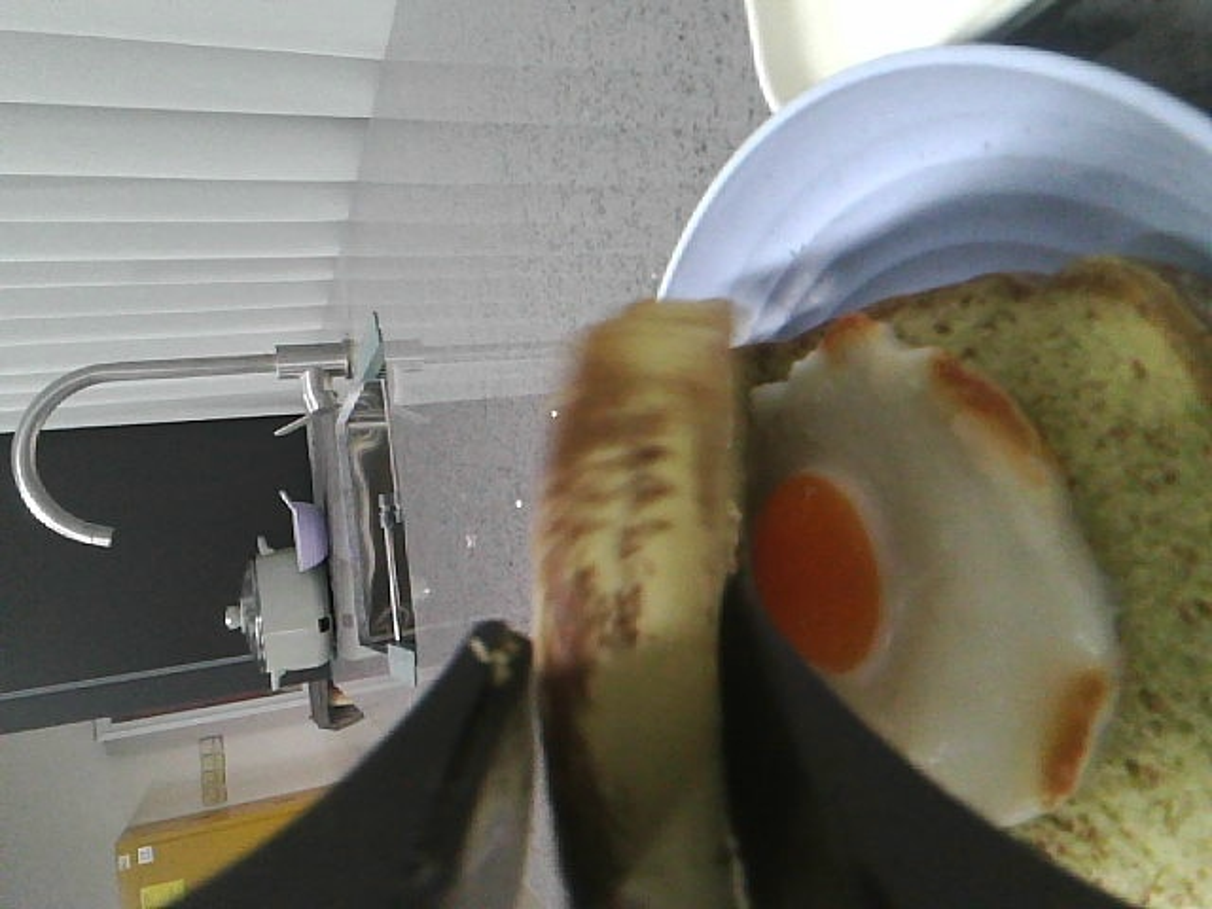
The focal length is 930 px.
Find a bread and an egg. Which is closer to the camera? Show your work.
Bread: at (637, 552), depth ~ 10.6 cm
Egg: at (908, 567), depth ~ 15.4 cm
Comparison: 10.6 < 15.4
Answer: bread
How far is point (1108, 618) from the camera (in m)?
0.125
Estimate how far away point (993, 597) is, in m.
0.138
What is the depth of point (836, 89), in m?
0.172
